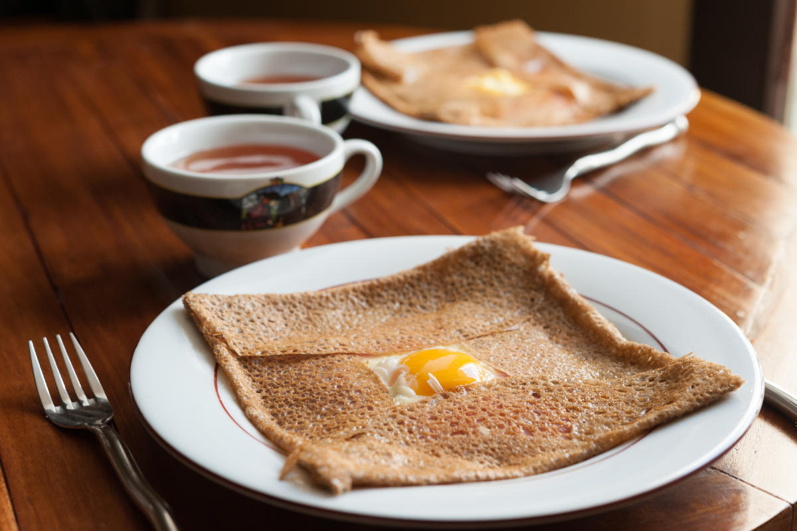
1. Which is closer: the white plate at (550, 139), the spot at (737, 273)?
The spot at (737, 273) is closer to the camera.
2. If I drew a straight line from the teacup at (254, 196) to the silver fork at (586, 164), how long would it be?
Somewhere around 26.0 cm.
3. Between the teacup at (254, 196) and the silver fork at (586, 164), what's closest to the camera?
Should be the teacup.
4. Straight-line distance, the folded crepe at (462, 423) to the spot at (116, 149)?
approx 42.8 cm
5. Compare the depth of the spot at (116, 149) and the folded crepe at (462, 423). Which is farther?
The more distant is the spot at (116, 149).
